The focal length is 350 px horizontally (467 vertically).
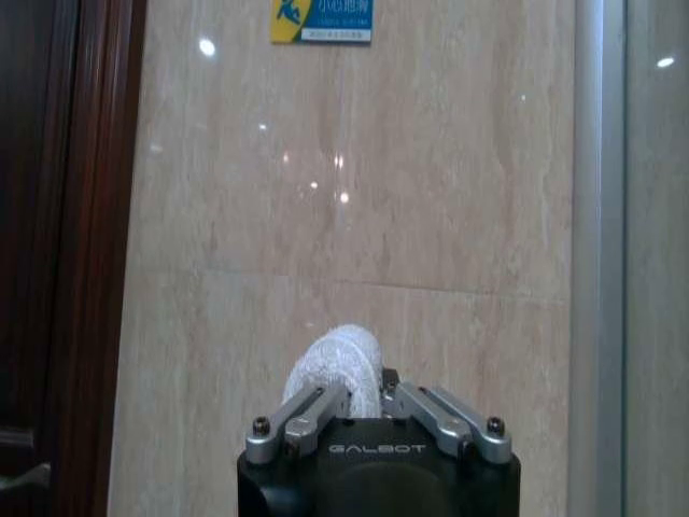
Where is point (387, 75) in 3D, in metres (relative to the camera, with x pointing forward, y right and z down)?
(0.385, 0.042, -0.156)

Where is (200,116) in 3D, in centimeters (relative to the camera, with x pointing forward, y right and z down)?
(39.8, -17.0, -12.7)

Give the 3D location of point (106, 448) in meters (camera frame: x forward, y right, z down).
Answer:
(0.379, -0.267, 0.151)

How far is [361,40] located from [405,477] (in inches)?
14.41

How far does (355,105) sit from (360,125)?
0.018m

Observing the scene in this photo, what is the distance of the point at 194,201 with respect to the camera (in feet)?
1.292

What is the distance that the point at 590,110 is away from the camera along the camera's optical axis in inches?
13.96

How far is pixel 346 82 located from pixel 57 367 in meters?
0.501

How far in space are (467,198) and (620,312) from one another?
0.531ft

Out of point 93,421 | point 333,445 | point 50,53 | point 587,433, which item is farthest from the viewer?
point 50,53

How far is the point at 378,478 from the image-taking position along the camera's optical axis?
0.110 meters

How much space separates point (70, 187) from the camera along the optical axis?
1.637 ft

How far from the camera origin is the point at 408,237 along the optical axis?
14.73 inches

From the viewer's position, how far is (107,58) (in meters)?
0.394

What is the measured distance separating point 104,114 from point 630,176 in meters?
0.556

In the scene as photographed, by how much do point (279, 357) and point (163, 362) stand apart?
133 mm

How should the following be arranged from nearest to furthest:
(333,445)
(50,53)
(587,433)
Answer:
(333,445), (587,433), (50,53)

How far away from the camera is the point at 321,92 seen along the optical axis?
0.389 metres

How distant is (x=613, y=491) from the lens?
308 millimetres

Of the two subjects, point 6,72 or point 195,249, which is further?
point 6,72

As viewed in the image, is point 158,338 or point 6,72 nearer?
point 158,338

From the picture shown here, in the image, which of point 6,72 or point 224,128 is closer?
point 224,128

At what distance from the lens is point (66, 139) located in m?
0.503
